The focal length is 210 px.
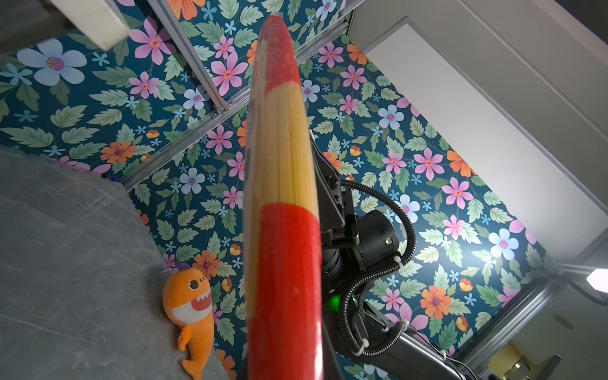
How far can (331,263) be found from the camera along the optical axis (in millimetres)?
217

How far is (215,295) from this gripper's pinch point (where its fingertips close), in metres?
0.671

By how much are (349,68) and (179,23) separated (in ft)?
1.851

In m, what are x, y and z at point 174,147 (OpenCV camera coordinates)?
(-0.397, -0.145, 0.722)

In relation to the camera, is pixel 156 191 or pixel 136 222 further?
pixel 156 191

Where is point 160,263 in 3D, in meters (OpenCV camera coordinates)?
(-0.370, 0.186, 0.600)

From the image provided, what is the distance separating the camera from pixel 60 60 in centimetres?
38.5

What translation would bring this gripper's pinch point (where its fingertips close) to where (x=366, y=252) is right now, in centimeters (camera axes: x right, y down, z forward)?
(8.9, 1.5, 15.6)

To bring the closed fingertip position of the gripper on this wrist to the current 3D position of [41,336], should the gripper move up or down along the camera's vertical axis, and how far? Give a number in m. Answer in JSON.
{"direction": "down", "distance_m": 0.132}

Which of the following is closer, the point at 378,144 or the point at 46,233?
the point at 46,233

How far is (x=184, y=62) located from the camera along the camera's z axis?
20.90 inches

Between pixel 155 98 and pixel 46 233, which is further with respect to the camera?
pixel 155 98

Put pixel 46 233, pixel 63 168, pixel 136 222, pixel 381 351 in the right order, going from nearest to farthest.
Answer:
pixel 381 351 < pixel 46 233 < pixel 63 168 < pixel 136 222

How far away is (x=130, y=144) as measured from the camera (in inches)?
24.51

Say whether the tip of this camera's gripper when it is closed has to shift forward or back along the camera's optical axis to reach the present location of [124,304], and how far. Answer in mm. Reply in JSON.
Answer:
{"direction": "forward", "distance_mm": 330}

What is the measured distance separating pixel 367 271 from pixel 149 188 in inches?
29.63

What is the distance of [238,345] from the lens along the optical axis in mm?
74

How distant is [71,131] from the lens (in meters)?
0.490

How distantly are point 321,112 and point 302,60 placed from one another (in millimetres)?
200

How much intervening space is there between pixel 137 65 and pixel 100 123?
16.9cm

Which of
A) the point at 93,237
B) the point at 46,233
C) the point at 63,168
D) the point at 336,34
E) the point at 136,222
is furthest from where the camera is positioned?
the point at 336,34

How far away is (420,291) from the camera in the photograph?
646 mm

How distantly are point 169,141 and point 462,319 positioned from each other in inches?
41.56

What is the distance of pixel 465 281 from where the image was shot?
0.644 metres

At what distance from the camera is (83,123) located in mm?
492

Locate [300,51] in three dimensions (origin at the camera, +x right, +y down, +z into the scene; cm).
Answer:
(3.1, -47.2, 75.7)

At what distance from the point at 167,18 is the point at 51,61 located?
21.5 cm
